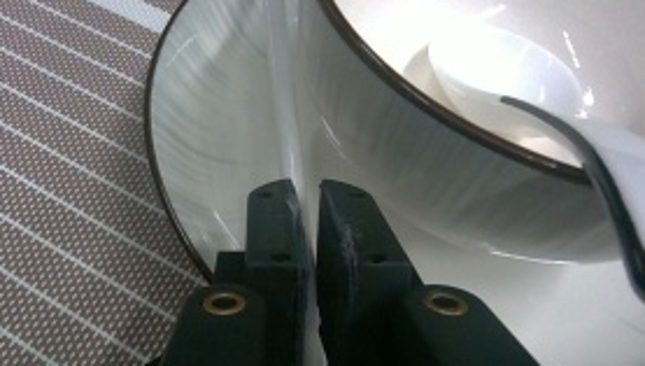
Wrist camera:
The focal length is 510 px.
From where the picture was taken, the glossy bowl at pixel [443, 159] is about 0.090 metres away.
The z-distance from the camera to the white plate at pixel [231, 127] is 0.152 metres.
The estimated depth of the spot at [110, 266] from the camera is 0.135 metres.
